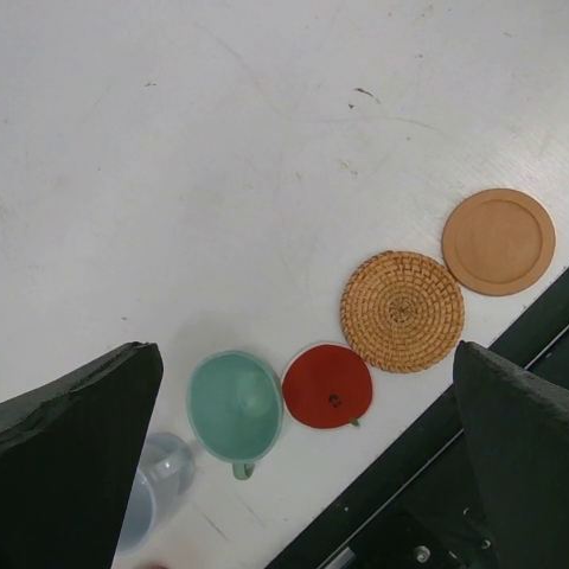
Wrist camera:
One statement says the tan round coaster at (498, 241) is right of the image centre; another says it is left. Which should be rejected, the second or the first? the second
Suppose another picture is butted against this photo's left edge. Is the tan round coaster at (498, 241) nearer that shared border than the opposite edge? no
